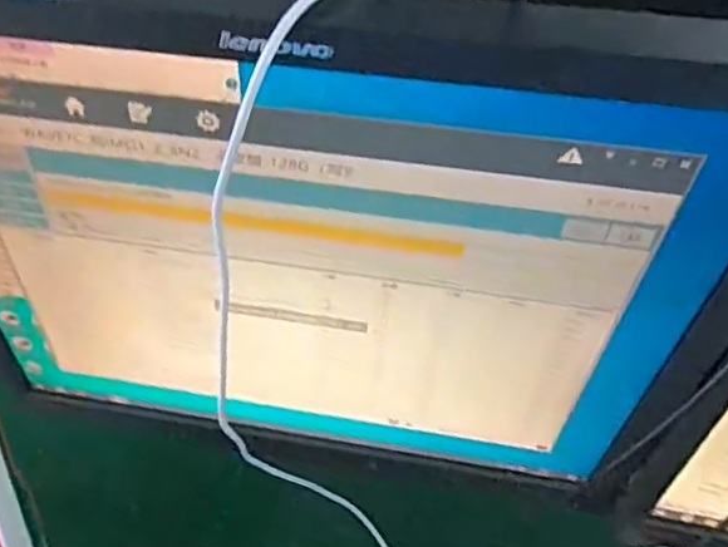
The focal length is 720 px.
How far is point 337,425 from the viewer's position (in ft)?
1.416

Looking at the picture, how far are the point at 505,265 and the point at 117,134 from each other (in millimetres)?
165

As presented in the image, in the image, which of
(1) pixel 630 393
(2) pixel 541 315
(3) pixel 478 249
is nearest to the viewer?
(3) pixel 478 249

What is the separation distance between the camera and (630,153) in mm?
252

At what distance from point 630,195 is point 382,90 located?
0.098 m

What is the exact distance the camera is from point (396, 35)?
0.231 metres

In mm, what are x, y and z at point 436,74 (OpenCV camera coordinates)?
(24, -67, 239)

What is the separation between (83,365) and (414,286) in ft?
0.708

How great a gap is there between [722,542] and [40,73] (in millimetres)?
404

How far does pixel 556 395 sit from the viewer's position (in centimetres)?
37.6

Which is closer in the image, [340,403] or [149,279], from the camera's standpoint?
[149,279]

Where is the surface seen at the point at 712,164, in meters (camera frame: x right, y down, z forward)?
(0.116, -0.038, 0.252)

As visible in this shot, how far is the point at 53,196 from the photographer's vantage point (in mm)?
309

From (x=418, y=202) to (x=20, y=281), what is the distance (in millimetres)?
219

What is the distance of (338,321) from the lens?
1.171ft

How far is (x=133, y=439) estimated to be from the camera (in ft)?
2.708

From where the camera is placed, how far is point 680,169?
0.833ft

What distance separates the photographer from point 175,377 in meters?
0.420

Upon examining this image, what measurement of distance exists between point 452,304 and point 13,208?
20.5cm

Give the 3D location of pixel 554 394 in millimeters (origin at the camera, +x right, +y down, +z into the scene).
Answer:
(92, 58, 375)

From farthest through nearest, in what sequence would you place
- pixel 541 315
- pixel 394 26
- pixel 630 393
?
pixel 630 393
pixel 541 315
pixel 394 26

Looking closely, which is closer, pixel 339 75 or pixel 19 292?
pixel 339 75

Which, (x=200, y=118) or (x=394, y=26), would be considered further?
(x=200, y=118)
